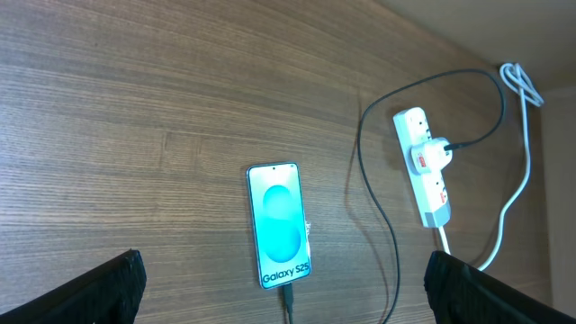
Quick question, how long is the phone?
=> 14.7 centimeters.
nearer the camera? the white socket strip or the phone
=> The phone.
